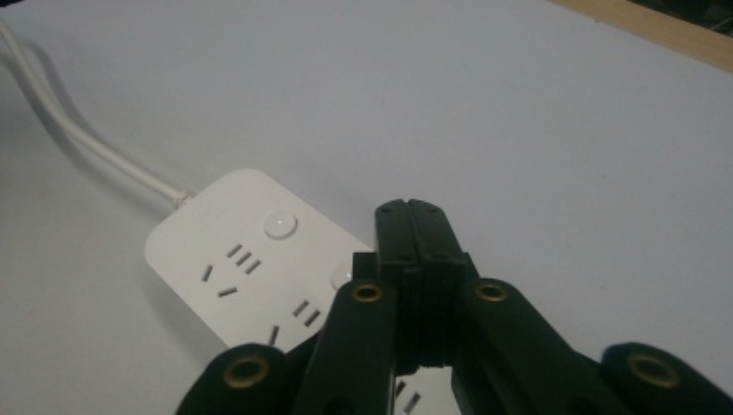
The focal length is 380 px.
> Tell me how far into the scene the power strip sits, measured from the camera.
163mm
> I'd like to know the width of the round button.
15mm
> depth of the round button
171mm
